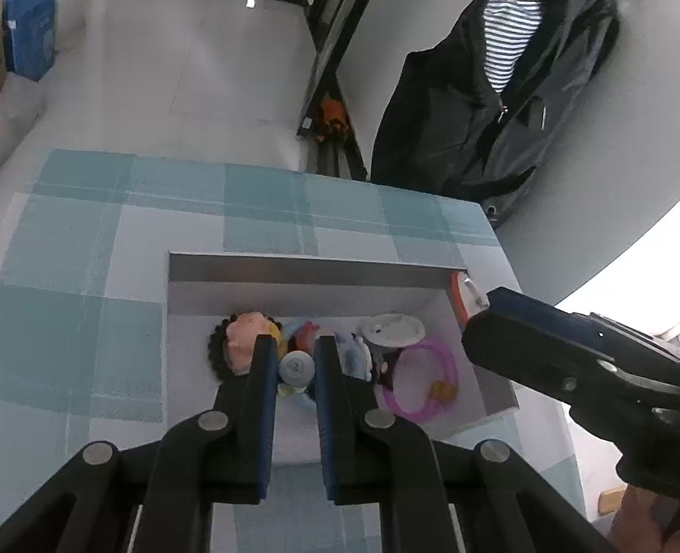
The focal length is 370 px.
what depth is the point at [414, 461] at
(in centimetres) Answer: 6.9 cm
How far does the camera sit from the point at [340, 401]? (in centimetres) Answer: 8.8 cm
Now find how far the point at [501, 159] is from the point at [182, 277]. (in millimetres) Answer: 400 mm
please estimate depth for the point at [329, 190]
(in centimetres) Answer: 32.2 cm
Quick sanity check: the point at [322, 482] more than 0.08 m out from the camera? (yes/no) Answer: Yes
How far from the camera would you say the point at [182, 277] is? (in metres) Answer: 0.173 m
